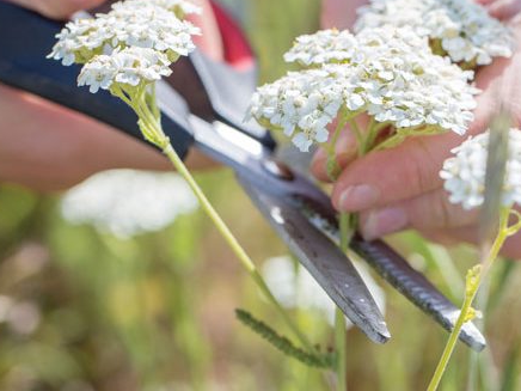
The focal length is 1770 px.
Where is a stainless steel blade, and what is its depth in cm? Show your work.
Position in the image: (319, 224)
Opposite edges: (190, 118), (482, 348)
Size in the image = sqrt((482 - 190)**2 + (348 - 118)**2) = 372 px
True size ~ 11.1 cm
Depth = focal length * true size / size in the image = 1770 * 11.1 / 372 = 52.8 cm
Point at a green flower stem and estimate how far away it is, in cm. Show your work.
Position in the image: (165, 145)
Opposite edges: (122, 90), (313, 353)
Size in the image = sqrt((313 - 122)**2 + (353 - 90)**2) = 325 px
True size ~ 8.6 cm
Depth = focal length * true size / size in the image = 1770 * 8.6 / 325 = 46.8 cm
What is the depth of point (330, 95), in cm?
45.4
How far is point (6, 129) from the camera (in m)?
0.611
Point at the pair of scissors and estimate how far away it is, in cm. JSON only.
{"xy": [179, 102], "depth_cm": 54.5}
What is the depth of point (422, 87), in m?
0.460
